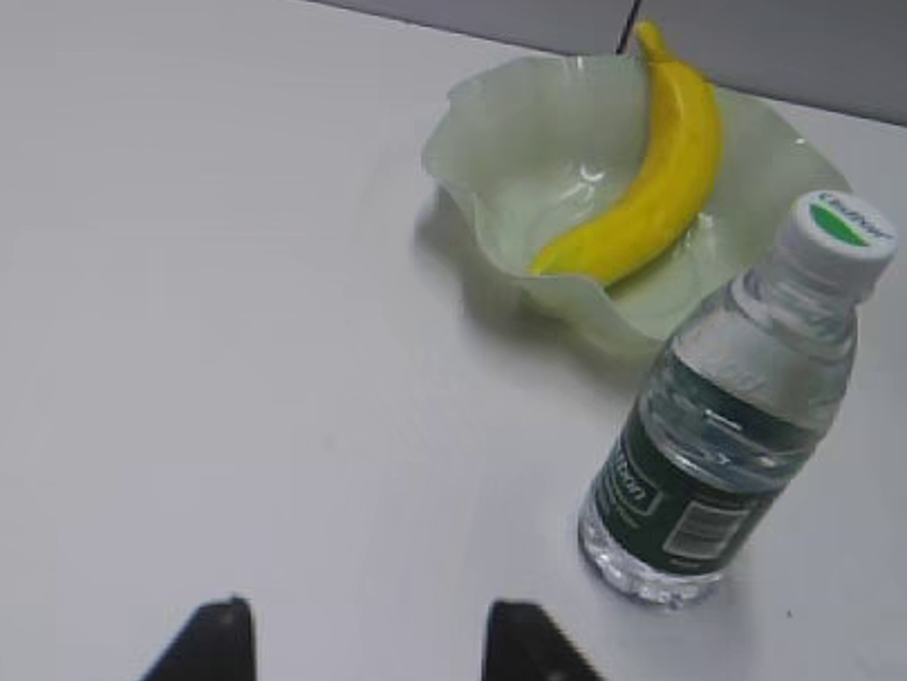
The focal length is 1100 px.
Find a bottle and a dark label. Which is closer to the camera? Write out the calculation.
Bottle: pixel (742, 390), depth ≈ 34.6 cm
Dark label: pixel (684, 525), depth ≈ 38.3 cm
Compare the depths: 34.6 < 38.3
Closer: bottle
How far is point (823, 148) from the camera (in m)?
0.675
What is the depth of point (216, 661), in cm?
10.1
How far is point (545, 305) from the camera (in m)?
0.506
